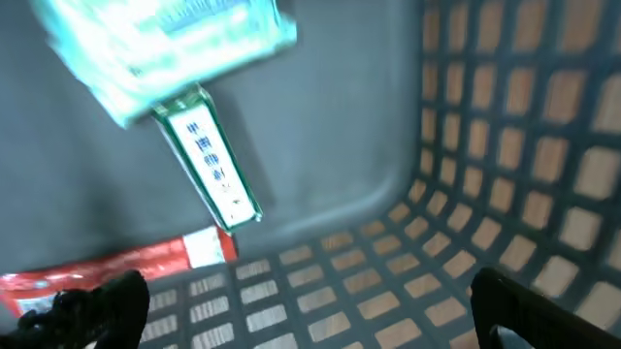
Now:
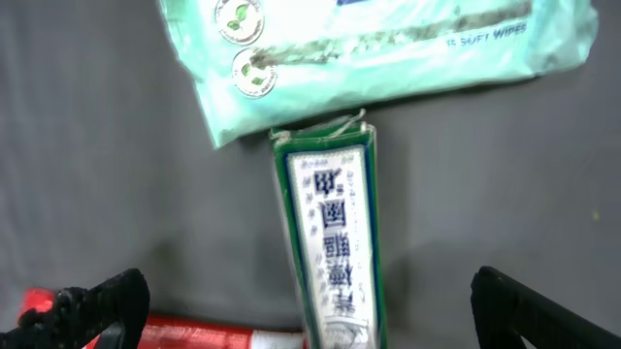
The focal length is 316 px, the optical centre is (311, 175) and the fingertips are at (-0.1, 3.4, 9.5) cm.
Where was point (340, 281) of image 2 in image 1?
[219, 178]
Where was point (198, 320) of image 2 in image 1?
[143, 244]
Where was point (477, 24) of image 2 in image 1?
[238, 35]
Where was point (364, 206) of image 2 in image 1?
[218, 134]
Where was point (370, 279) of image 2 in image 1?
[235, 171]
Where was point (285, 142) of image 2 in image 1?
[164, 112]
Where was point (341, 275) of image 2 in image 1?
[219, 175]
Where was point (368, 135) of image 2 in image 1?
[206, 97]
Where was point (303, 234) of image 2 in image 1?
[191, 159]
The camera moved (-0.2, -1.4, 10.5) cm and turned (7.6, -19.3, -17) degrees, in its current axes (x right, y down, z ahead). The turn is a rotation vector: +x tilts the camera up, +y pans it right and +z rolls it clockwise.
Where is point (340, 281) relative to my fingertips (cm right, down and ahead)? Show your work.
In image 1: (219, 178)
Lens distortion: small
With the camera's turn undone = (219, 178) rotated by (-7.6, 19.3, 17) degrees = (323, 208)
Shift in y = 208 - 281 = -73 px
Pixels from centre = 208 - 175 = 33 px
Depth = (focal length * move down - pixels from centre * move ahead) / shift = (316 * (-1.4) - 33 * 10.5) / (-73) = (-442.4 - 346.5) / (-73) = -788.9 / (-73) = 10.8 cm
Right of the camera = (x - centre x) * depth / focal length = (340 - 311) * 10.8 / 316 = 1.0 cm
Down from the camera = (y - centre y) * depth / focal length = (281 - 175) * 10.8 / 316 = 3.6 cm
Offset = (right, down, depth) - fingertips = (1.0, 3.6, 10.8) - (-0.1, 3.4, 9.5) = (1.1, 0.2, 1.3) cm
Would the fingertips close on that exact spot? maybe
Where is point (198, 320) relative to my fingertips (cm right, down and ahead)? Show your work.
In image 1: (143, 244)
Lens distortion: small
With the camera's turn undone = (143, 244) rotated by (-7.6, 19.3, 17) degrees = (242, 245)
Shift in y = 245 - 320 = -75 px
Pixels from centre = 245 - 175 = 70 px
Depth = (focal length * move down - pixels from centre * move ahead) / shift = (316 * (-1.4) - 70 * 10.5) / (-75) = (-442.4 - 735) / (-75) = -1177.4 / (-75) = 15.7 cm
Right of the camera = (x - centre x) * depth / focal length = (198 - 311) * 15.7 / 316 = -5.6 cm
Down from the camera = (y - centre y) * depth / focal length = (320 - 175) * 15.7 / 316 = 7.2 cm
Offset = (right, down, depth) - fingertips = (-5.6, 7.2, 15.7) - (-0.1, 3.4, 9.5) = (-5.5, 3.8, 6.2) cm
Would the fingertips close on that exact spot? no
